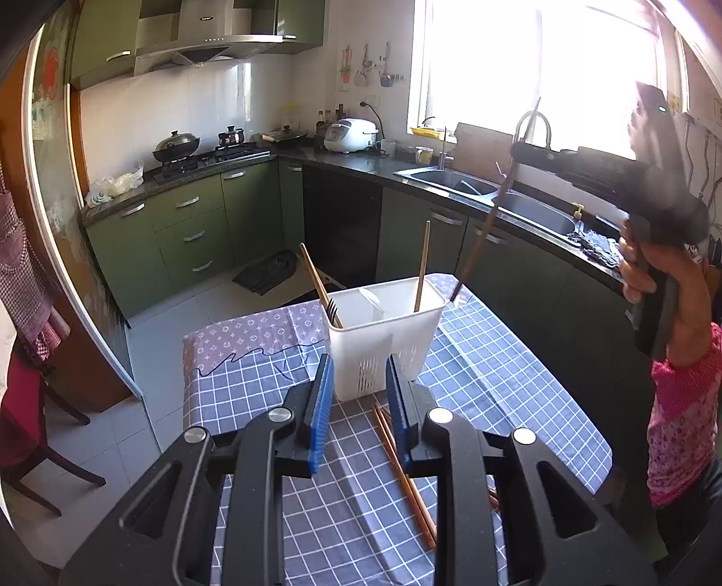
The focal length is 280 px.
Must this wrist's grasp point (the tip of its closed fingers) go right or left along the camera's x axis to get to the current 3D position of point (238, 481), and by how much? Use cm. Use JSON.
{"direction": "left", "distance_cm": 2.8}

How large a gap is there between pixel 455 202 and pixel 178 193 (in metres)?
1.422

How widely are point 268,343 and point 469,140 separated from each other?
4.593ft

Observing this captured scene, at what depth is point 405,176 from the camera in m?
1.098

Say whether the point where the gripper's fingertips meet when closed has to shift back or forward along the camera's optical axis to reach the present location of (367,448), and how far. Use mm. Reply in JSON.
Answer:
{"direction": "forward", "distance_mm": 201}

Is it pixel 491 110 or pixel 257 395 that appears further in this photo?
pixel 491 110

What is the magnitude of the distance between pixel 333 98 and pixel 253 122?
66.7cm

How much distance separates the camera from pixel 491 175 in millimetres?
1179

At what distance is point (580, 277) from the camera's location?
0.664 meters

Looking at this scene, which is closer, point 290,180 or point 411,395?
point 411,395

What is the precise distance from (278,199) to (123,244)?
1080mm

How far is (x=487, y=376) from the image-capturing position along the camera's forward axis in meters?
0.427

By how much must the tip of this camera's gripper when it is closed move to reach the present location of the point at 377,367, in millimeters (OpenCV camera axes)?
(24, 59, 224)

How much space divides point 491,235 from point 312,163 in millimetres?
1014

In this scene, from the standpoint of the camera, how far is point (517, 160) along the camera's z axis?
0.194m

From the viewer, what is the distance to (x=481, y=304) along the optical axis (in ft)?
1.899

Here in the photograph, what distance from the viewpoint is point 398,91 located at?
1.375 metres

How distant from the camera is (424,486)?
28.7cm

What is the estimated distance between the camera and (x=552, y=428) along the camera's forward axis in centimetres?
33.5

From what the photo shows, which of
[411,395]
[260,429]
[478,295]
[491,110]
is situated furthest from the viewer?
[491,110]

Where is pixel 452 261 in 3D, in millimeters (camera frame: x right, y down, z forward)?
(366, -134, 1032)

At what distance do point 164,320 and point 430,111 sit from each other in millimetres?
2140

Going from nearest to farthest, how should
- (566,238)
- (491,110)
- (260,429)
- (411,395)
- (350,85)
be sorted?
(260,429), (411,395), (566,238), (491,110), (350,85)

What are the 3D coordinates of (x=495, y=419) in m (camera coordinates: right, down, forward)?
(0.211, 0.191, 0.359)

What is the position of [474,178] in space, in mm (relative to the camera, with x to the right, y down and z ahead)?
(573, -580, 1202)

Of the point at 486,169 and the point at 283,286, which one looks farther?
the point at 283,286

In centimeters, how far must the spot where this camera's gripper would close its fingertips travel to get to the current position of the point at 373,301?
20.8
